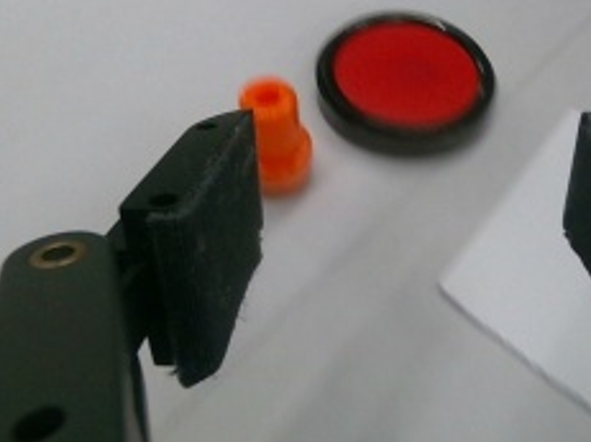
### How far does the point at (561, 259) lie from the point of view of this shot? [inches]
About 6.8 in

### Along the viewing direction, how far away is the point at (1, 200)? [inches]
About 7.7 in

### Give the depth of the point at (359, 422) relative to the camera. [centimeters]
About 15.0 cm

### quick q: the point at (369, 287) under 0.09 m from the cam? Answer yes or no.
No

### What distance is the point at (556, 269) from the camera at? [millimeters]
About 171 mm

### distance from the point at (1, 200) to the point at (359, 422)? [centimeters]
About 13.4 cm

